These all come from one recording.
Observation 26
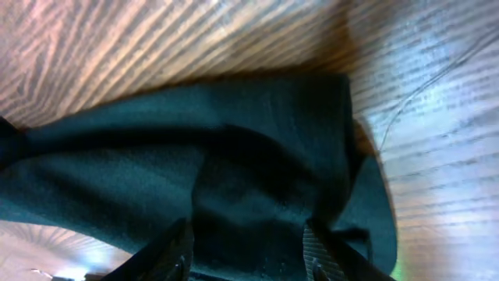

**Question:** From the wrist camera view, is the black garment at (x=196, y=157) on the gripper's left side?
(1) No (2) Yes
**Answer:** 2

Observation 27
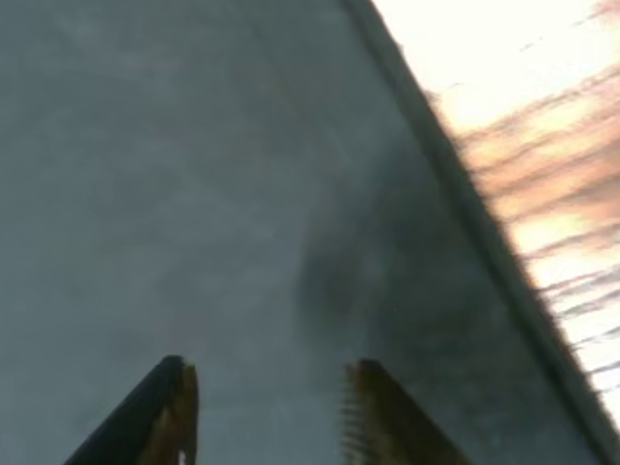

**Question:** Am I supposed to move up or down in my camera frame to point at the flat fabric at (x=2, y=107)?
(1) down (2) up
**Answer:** 2

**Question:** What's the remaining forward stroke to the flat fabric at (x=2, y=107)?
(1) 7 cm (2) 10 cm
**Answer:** 1

